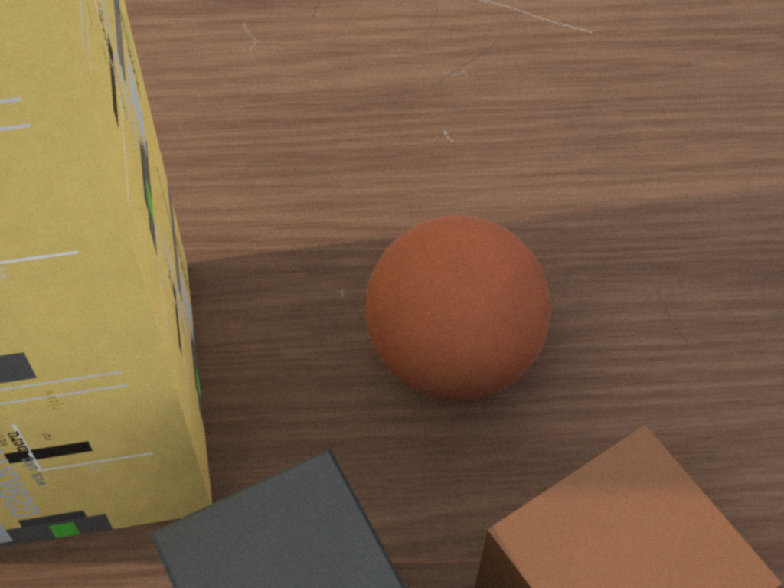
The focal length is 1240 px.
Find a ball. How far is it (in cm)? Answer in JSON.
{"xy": [458, 308], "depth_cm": 26.5}
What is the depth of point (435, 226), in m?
0.28
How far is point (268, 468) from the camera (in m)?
0.29
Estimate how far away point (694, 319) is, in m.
0.31
